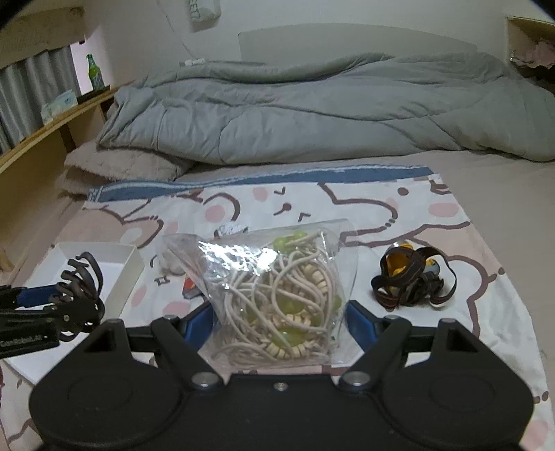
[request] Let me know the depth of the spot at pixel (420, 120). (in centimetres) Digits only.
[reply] 60.7
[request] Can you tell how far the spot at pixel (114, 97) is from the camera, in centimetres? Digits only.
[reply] 60.6
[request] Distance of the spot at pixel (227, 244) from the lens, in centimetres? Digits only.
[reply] 13.3
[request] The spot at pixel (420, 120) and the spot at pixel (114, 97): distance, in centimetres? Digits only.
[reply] 94.3
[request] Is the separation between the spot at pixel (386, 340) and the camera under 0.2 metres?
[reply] Yes
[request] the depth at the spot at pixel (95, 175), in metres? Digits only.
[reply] 0.660
